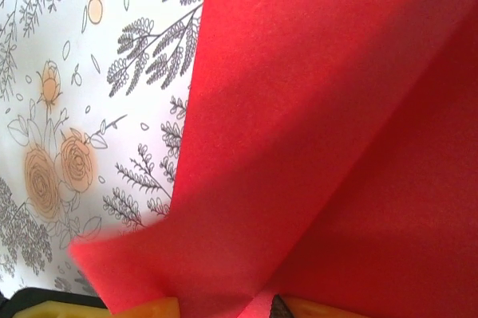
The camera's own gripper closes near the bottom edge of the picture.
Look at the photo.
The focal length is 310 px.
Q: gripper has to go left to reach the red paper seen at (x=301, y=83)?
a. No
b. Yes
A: a
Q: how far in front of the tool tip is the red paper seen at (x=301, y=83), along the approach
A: 0.7cm
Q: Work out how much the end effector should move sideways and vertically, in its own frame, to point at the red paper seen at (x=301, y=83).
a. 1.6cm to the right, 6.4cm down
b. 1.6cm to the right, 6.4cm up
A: b
